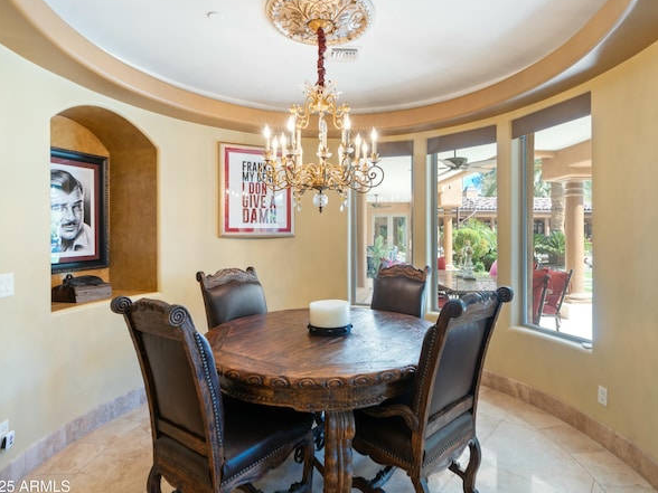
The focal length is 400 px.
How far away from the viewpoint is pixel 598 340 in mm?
2556

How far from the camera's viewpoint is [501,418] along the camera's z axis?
2.87 m

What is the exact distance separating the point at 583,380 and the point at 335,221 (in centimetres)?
255

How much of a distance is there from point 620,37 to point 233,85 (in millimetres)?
2548

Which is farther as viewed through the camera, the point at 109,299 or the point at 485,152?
the point at 485,152

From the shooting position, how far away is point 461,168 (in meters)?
3.80

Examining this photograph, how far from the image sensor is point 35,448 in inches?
93.4

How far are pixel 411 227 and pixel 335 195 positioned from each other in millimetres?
884

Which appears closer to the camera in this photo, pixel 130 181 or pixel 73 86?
pixel 73 86

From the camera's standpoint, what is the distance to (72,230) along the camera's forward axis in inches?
122

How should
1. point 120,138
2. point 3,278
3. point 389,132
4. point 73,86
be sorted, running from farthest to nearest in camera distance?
1. point 389,132
2. point 120,138
3. point 73,86
4. point 3,278

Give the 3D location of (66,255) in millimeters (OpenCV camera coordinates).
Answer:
(-2005, 67, 3072)

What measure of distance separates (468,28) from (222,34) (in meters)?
1.44

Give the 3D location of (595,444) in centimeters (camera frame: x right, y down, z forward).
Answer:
(171, 127, 251)

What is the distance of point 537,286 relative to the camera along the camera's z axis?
3.26 m

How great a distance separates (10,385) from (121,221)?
160 cm

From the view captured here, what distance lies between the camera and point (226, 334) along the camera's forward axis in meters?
2.27

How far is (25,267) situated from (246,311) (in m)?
1.33

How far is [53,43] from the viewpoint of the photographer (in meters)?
2.14

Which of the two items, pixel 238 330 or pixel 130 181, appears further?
pixel 130 181

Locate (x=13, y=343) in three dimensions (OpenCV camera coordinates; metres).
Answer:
(-1.76, 0.54, 2.26)

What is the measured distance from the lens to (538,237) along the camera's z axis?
323cm

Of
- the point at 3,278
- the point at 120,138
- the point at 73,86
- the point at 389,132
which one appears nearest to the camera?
the point at 3,278
